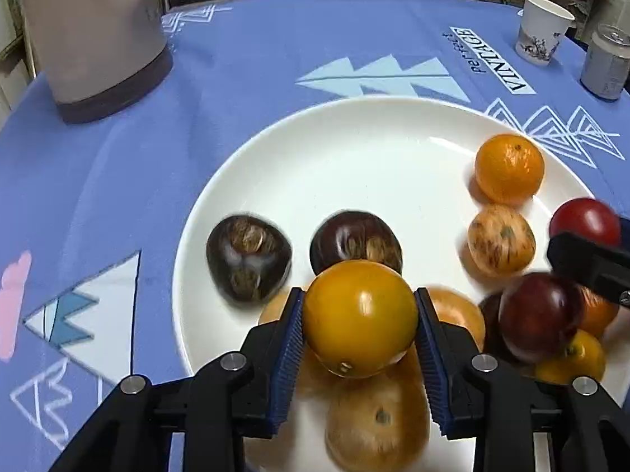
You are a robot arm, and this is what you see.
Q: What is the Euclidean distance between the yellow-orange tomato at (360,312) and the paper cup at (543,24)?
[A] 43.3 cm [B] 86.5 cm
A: [A] 43.3 cm
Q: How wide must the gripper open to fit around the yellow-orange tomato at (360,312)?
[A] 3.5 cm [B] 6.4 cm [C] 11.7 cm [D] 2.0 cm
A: [A] 3.5 cm
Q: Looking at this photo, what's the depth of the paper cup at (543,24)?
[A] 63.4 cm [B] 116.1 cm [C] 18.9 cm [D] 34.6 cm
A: [D] 34.6 cm
